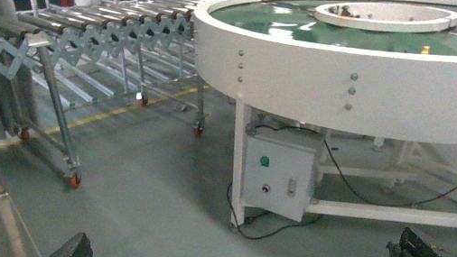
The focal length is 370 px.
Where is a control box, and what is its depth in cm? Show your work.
Pixel: (280, 176)
Edges: (271, 211), (287, 129)
Size in the image = sqrt((287 - 271)^2 + (211 - 129)^2) = 84 px
Real size ≈ 33.2 cm
Distance from the camera = focal length * real size / size in the image = 370 * 33.2 / 84 = 146.2 cm
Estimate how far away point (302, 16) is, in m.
1.71
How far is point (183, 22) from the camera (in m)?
2.00
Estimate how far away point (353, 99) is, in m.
1.05
